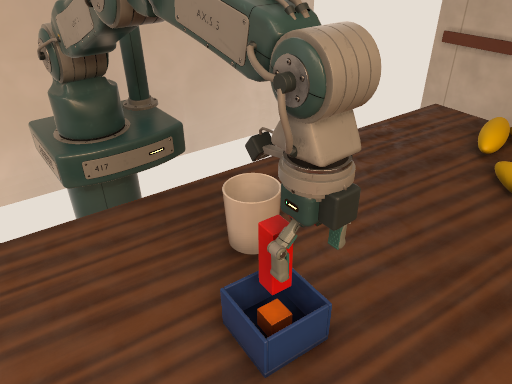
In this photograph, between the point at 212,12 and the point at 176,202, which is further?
the point at 176,202

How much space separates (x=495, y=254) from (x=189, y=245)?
0.480 m

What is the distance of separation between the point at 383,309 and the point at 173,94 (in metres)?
2.162

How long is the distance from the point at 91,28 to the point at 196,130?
6.709 ft

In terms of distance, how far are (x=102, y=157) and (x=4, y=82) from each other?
1.477 m

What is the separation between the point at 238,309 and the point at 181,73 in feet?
7.147

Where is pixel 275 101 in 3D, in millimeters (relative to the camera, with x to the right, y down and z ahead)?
(139, -647, 2923)

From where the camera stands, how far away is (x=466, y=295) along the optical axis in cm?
56.3

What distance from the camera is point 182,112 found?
254.8cm

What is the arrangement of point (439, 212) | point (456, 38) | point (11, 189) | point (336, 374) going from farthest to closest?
point (11, 189), point (456, 38), point (439, 212), point (336, 374)

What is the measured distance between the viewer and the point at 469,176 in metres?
0.841

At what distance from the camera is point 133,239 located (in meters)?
0.678

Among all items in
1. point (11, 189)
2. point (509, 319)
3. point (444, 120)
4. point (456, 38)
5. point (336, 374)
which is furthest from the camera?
point (11, 189)

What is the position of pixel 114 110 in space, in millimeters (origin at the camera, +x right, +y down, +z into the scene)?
(-307, -177, 888)

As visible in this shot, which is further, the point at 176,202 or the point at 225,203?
the point at 176,202

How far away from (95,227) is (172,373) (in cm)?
33.5

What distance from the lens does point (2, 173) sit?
2120mm

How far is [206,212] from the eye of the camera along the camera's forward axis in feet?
2.437

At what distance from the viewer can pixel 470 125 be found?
1066 mm

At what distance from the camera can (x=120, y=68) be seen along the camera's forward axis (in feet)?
7.294

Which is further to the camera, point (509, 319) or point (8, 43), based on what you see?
point (8, 43)

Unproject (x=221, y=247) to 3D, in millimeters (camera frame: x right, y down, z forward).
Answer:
(-55, 89, 658)

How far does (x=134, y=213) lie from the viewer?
2.438 feet
